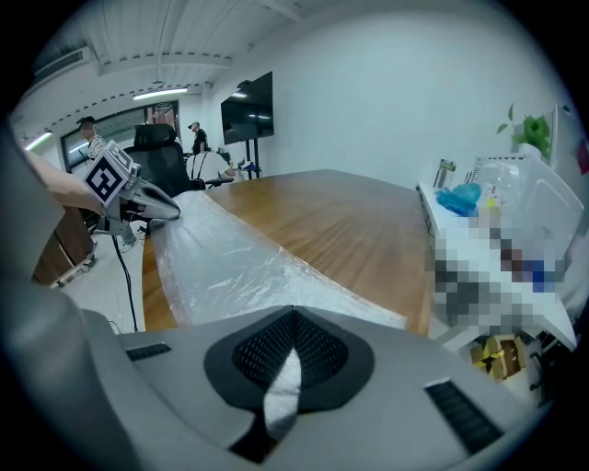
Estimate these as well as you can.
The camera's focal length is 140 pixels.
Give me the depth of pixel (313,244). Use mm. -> ~189mm
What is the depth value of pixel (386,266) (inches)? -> ~6.0in
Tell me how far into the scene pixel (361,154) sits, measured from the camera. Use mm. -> ~1072mm
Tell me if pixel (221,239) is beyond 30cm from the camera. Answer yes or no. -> no
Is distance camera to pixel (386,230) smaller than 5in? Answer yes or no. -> no
